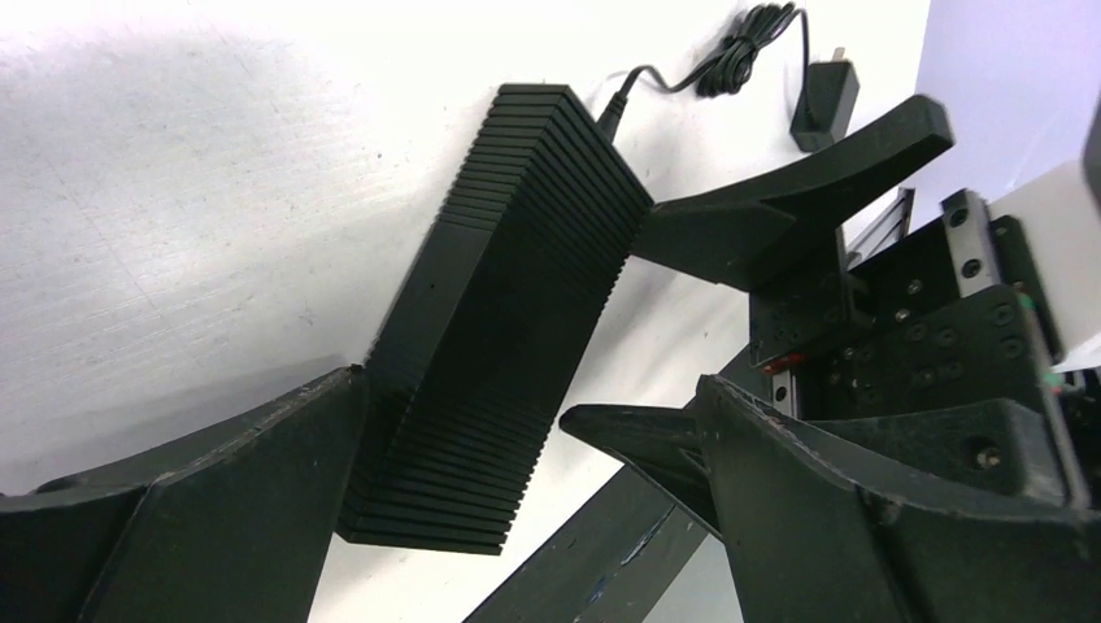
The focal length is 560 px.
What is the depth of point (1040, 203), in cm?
15.8
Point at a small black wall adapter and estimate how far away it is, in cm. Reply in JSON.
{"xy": [819, 123], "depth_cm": 35.3}
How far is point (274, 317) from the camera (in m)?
0.141
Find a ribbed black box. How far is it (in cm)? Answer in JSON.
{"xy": [503, 297], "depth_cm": 16.3}
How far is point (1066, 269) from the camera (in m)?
0.146
